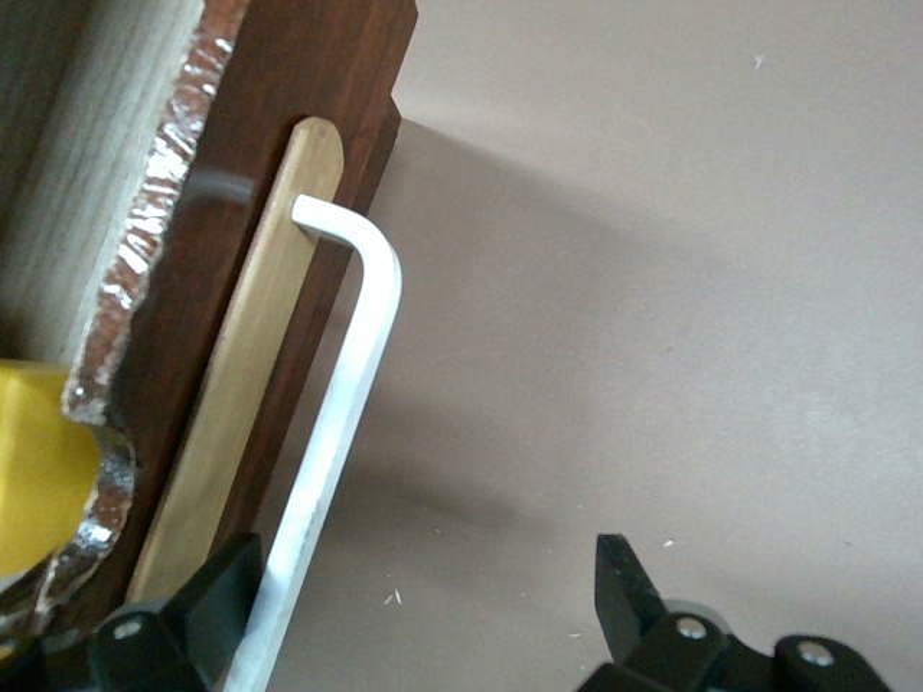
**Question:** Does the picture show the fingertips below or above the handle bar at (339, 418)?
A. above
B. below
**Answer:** B

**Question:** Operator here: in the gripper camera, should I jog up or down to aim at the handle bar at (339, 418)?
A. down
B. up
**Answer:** B

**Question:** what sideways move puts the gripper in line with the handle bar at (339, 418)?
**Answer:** 2.0cm left.

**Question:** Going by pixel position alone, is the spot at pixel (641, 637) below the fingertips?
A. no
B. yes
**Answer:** B

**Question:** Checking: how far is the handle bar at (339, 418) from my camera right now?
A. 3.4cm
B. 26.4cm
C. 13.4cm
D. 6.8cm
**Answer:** C

